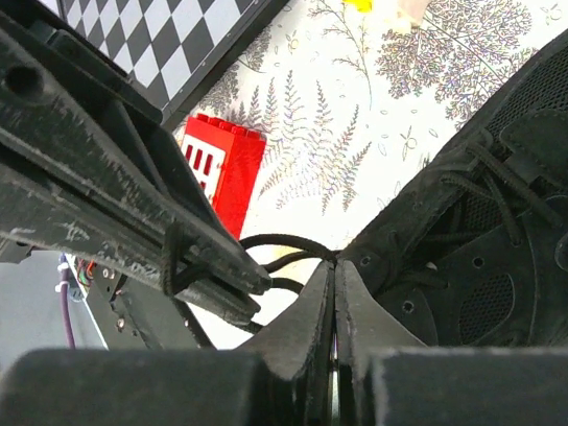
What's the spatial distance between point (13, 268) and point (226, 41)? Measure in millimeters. approx. 572 mm
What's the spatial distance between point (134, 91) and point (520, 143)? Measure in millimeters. approx. 141 mm
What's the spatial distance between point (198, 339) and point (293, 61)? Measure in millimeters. approx. 248 mm
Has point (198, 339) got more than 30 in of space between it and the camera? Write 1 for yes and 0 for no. 0
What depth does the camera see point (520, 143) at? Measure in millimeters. approx. 158 mm
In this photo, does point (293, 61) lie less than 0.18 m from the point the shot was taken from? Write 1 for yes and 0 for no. 0
